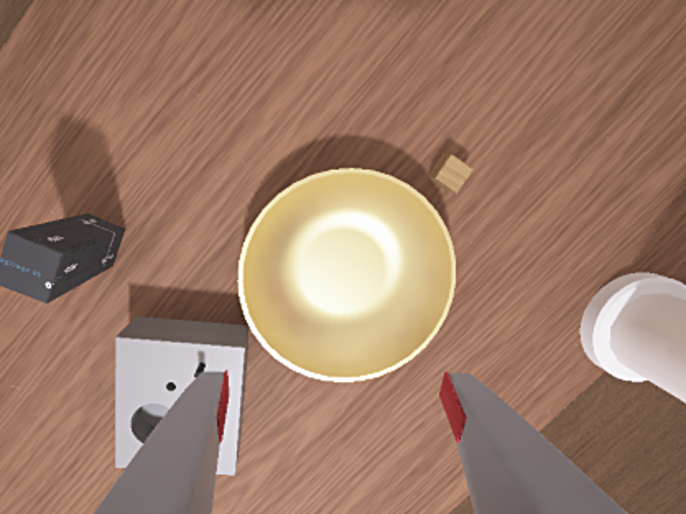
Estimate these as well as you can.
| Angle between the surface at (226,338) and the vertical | 1 degree |
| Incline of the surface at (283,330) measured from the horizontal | 45 degrees |
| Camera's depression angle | 77 degrees |
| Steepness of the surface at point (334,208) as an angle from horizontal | 32 degrees |
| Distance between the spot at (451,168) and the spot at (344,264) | 10.6 centimetres |
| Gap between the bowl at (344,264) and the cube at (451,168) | 2.3 centimetres |
